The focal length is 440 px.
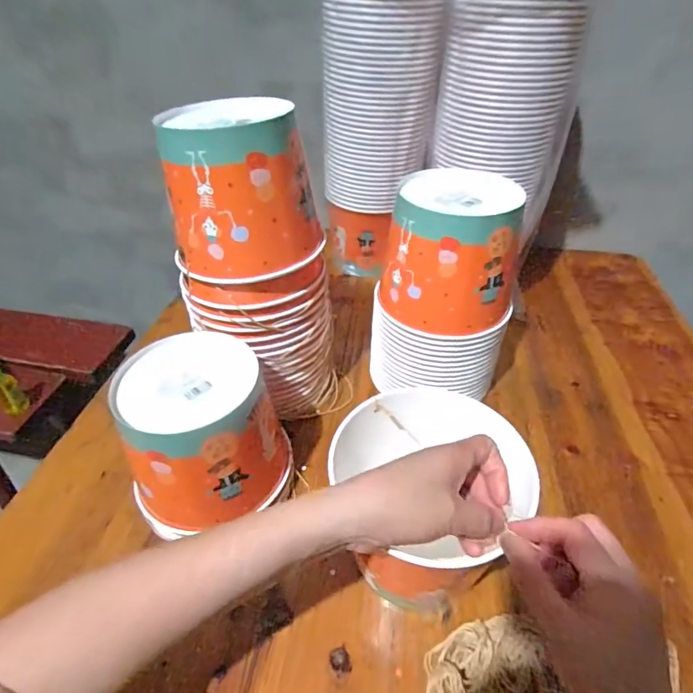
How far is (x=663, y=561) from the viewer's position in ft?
1.39

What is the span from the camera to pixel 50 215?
1115 mm

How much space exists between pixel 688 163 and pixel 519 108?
439 mm

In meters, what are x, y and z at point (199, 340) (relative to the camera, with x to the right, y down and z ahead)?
(-0.144, -0.006, 0.432)

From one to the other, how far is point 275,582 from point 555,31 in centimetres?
67.3

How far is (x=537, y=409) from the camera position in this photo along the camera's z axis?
571 mm

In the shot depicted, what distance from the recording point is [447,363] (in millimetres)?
521

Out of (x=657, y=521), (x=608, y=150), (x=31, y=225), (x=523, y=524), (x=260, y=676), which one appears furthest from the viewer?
(x=31, y=225)

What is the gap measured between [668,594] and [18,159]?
4.493ft

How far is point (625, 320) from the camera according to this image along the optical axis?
0.71 meters

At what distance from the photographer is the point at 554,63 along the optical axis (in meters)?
0.54

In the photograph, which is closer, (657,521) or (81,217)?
(657,521)

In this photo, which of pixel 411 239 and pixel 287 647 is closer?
pixel 287 647

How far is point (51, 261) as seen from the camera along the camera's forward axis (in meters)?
1.17

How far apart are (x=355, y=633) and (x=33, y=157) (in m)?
1.17

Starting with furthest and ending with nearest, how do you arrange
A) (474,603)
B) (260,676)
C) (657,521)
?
(657,521)
(474,603)
(260,676)

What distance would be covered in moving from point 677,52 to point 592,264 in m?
0.34

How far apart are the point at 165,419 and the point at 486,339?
349 mm

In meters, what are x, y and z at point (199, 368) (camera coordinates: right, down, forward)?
(-0.140, 0.020, 0.416)

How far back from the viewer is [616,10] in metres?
0.67

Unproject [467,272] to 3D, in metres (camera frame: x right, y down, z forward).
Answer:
(0.121, -0.074, 0.443)

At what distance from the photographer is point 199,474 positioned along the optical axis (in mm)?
378

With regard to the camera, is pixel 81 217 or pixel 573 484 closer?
pixel 573 484
